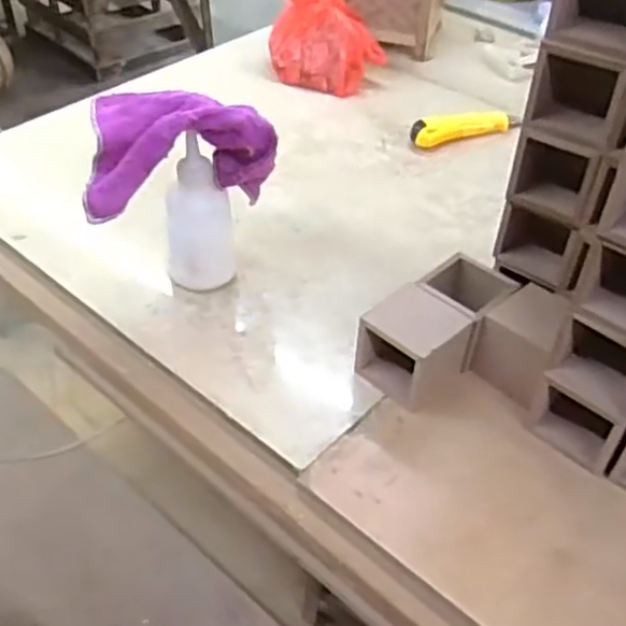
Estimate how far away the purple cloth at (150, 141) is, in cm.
58.1
